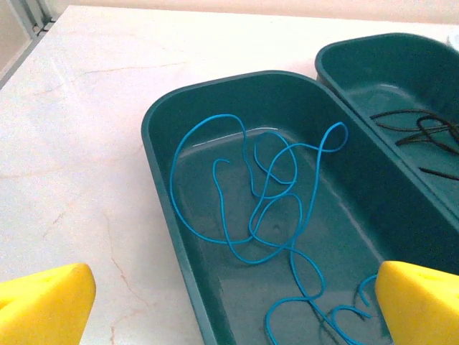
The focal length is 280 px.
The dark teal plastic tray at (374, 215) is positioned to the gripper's right.
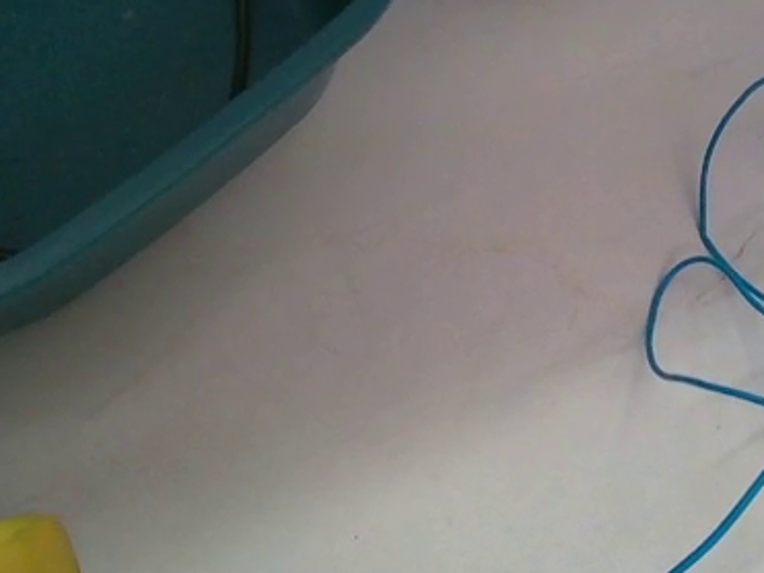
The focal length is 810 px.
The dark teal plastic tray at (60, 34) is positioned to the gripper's left.
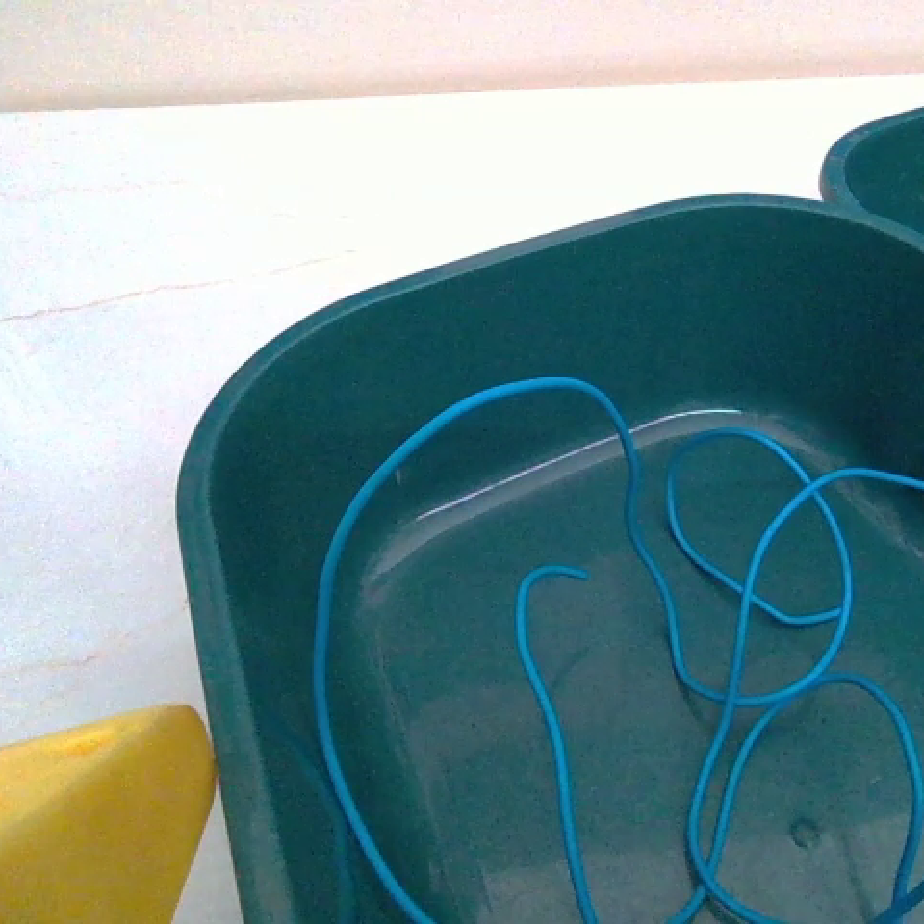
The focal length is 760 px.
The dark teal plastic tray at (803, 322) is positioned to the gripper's right.
